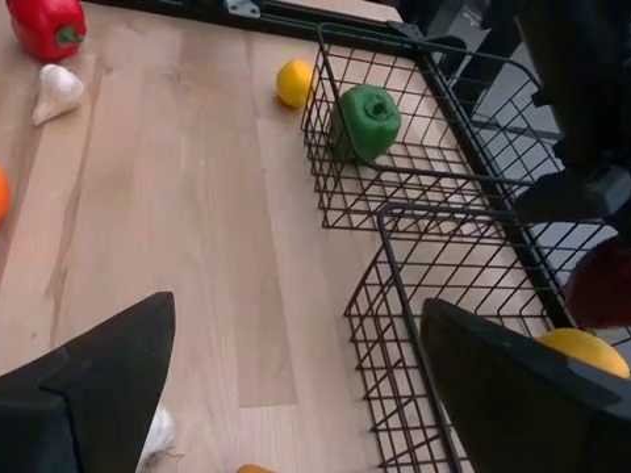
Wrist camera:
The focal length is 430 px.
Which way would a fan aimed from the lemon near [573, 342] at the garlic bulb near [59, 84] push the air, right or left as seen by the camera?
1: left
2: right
1
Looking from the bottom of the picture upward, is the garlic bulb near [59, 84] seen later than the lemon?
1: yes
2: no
1
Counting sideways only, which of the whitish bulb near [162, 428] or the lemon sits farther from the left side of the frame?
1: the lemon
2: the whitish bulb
1
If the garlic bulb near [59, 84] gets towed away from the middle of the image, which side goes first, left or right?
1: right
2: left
2
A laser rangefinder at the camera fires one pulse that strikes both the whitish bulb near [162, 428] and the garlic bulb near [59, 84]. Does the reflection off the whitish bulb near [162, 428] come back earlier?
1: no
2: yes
2
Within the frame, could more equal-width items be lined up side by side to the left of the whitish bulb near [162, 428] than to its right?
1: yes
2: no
2
